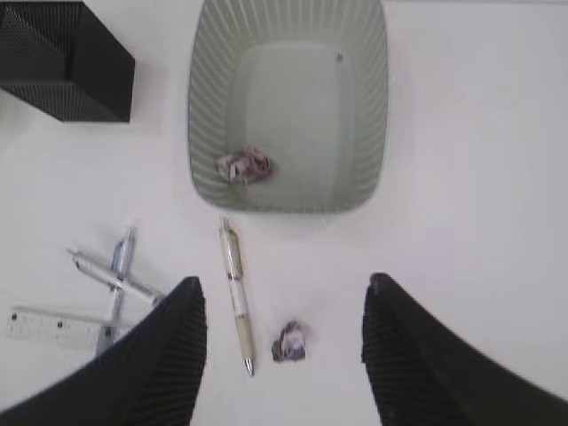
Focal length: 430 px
So how far away from us is the ruler at <75, 332> in this picture?
(A) 41 centimeters (B) 67 centimeters
(A) 41 centimeters
left/right distance from the fingertips to the ruler at <75, 332>
(A) right: 19 centimeters (B) left: 19 centimeters
(B) left: 19 centimeters
